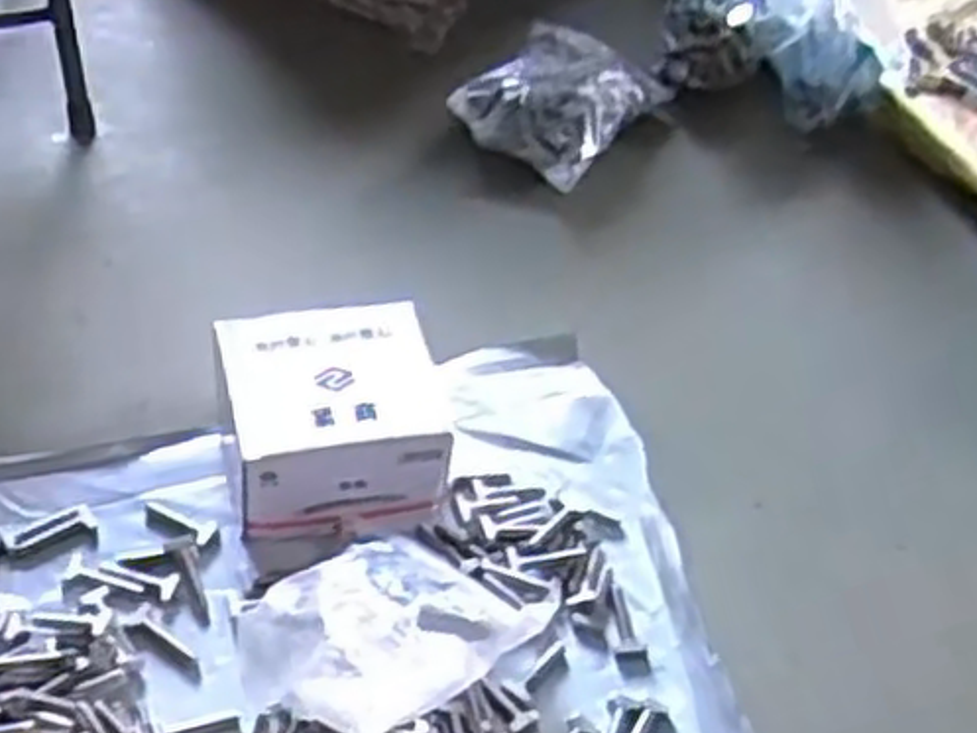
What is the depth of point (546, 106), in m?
1.135
